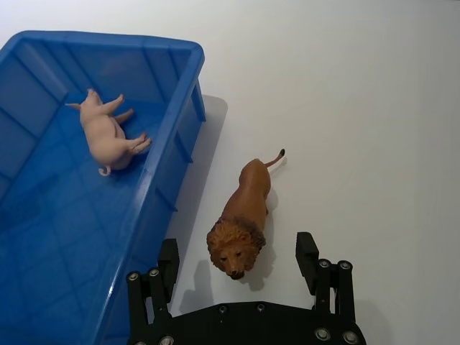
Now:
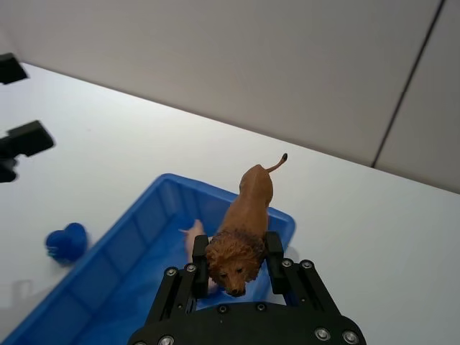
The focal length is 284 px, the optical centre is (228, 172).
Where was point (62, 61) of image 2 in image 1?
out of view
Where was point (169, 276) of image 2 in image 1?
on the gripper
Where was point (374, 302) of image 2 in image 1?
[318, 129]
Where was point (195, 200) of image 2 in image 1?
[75, 60]
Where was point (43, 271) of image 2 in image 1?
out of view
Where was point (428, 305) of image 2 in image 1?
[375, 117]
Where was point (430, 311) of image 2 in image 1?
[378, 122]
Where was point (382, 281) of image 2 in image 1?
[325, 106]
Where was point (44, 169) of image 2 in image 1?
out of view
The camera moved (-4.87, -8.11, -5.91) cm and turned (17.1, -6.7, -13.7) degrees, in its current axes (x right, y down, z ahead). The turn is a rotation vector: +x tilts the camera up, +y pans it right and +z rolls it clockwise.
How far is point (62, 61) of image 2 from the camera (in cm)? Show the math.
In image 1: out of view, so can't triangulate
Depth ≈ 72.8 cm
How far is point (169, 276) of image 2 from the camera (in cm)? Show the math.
In image 1: it moves with the camera, so can't triangulate
Depth ≈ 14.2 cm
